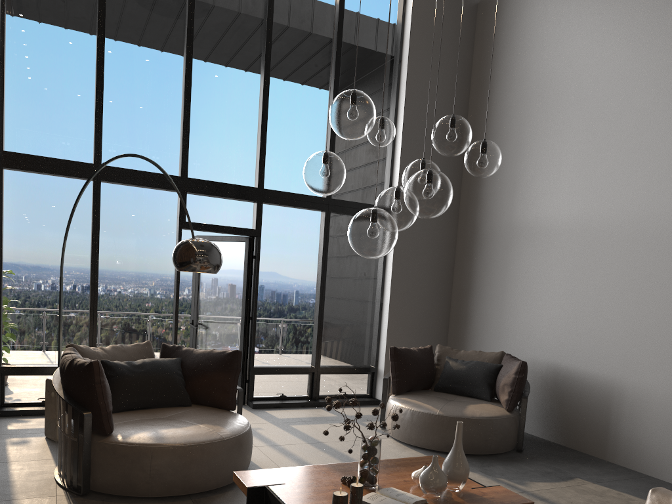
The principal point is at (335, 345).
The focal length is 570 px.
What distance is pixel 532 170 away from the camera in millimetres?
6390

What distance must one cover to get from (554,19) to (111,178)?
496 cm

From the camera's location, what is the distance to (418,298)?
292 inches

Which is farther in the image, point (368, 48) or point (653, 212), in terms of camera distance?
point (368, 48)

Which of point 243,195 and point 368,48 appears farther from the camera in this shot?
point 368,48

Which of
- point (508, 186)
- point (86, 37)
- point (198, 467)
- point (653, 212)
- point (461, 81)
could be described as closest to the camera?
point (198, 467)

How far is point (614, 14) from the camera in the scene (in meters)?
5.48

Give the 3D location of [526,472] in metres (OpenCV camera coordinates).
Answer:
(1.63, 1.09, 4.91)

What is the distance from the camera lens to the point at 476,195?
7.24 meters

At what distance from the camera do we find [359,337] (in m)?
7.42

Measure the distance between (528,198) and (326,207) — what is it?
2317 millimetres

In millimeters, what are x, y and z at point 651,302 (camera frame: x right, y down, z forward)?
(2797, -378, 5085)

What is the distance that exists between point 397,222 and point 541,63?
4.53 meters

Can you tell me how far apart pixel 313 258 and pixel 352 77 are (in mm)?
2227

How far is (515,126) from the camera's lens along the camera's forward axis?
6.64 meters

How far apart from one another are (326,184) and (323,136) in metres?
4.12

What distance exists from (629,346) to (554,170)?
2.08m

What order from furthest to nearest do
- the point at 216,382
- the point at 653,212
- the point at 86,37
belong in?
the point at 86,37, the point at 653,212, the point at 216,382

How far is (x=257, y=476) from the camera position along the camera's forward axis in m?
3.28

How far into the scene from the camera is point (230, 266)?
6.81 meters

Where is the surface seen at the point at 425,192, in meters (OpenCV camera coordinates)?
(0.42, -0.72, 2.71)

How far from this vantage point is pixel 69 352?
411cm

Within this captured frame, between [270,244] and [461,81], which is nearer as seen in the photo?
[270,244]
